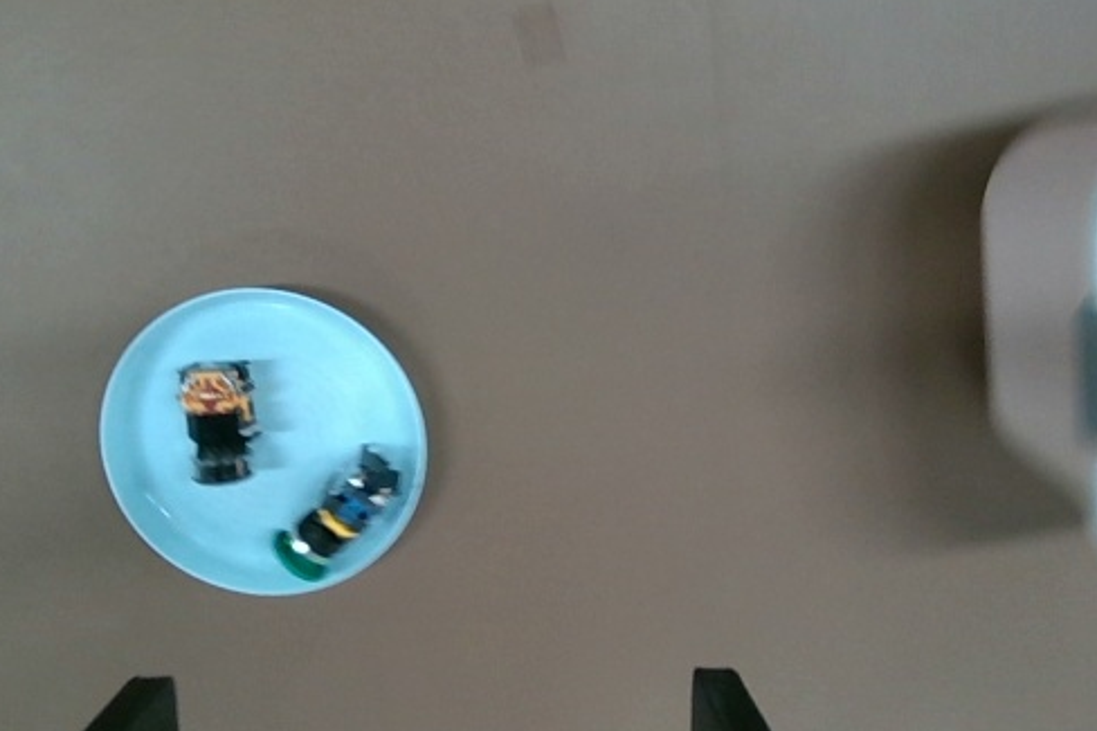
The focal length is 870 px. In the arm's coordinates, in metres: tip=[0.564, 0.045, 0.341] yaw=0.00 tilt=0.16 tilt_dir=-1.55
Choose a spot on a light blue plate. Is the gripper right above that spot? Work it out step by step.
Light blue plate: pixel (331, 396)
Where the gripper would land: (474, 325)
Gap right in the image ~ -0.085 m
Gap up in the image ~ -0.041 m
Image right, in the arm's axes = (cos(yaw), sin(yaw)) = (cos(0.00), sin(0.00)) = (1.000, 0.000)
Image up, in the arm's axes = (-sin(yaw), cos(yaw)) = (0.000, 1.000)
Move = gap right * image right + gap up * image up = -0.085 * (1.000, 0.000) + (-0.041) * (0.000, 1.000) = (-0.085, -0.041) m
Goal = tip + move = (0.564, 0.045) + (-0.085, -0.041) = (0.479, 0.004) m
Distance to move = sqrt((-0.085)**2 + (-0.041)**2) = 0.094 m
Lined up (within 0.02 m)? 0.094 >= 0.02, so no
